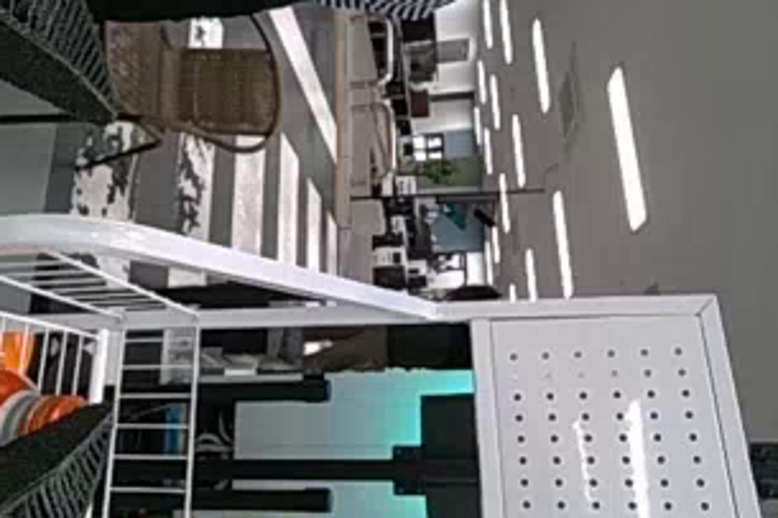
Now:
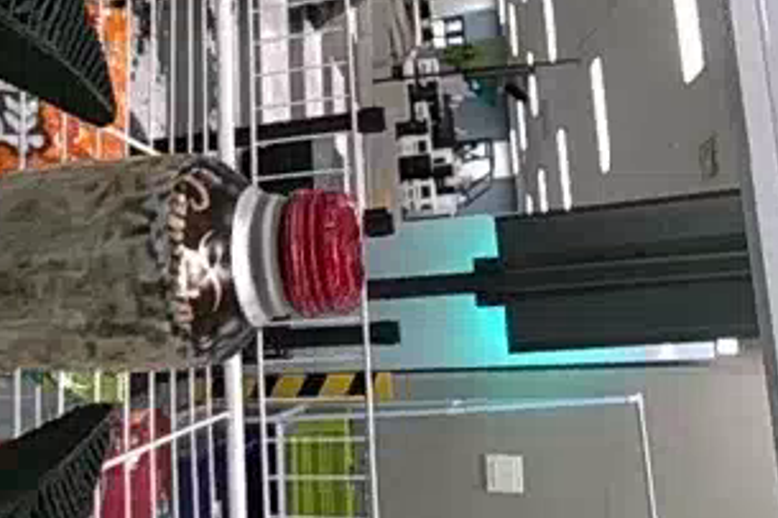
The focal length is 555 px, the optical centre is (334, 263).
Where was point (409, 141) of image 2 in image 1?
[384, 252]
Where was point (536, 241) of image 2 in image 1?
[457, 430]
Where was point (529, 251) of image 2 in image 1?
[449, 440]
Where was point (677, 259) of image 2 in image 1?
hidden
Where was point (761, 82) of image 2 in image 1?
[499, 499]
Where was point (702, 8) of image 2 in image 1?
[643, 166]
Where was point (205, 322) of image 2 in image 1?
moved
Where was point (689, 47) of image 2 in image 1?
[634, 197]
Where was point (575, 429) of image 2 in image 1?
out of view
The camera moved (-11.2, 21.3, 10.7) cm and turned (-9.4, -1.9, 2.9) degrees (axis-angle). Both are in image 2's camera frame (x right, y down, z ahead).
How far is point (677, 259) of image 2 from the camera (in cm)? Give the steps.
Same point in image 1: hidden, so can't triangulate
Depth ≈ 117.2 cm
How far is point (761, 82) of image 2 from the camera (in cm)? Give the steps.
Same point in image 1: (499, 499)
Lens distortion: small
Without the rotation = (499, 499) rotated by (9.4, 1.9, -2.9) degrees = (519, 391)
Parallax in y = 391 - 82 = 309 px
Pixels from centre = 391 - 263 = 128 px
Depth = (focal length * move down - pixels from centre * move ahead) / parallax = (555 * 21.3 - 128 * 10.7) / 309 = (11821.5 - 1369.6) / 309 = 10451.9 / 309 = 33.8 cm
